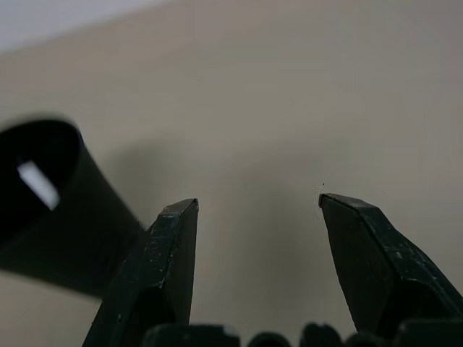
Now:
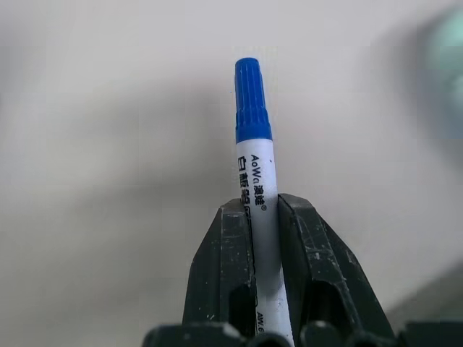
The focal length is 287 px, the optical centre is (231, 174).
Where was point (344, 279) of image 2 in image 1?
on the gripper
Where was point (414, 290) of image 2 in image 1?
out of view
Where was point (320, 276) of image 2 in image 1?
on the gripper
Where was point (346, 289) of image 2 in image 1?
on the gripper
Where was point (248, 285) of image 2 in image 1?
on the gripper
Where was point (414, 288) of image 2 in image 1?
out of view
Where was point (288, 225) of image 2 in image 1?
on the gripper
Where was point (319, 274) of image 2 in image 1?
on the gripper
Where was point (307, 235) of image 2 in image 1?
on the gripper
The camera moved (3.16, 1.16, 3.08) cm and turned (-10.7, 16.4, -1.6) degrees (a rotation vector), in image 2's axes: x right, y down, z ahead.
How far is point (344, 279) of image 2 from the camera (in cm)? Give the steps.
Match in image 1: it moves with the camera, so can't triangulate
Depth ≈ 6.2 cm
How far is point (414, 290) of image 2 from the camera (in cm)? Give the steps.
Match in image 1: out of view, so can't triangulate
Depth ≈ 16.4 cm
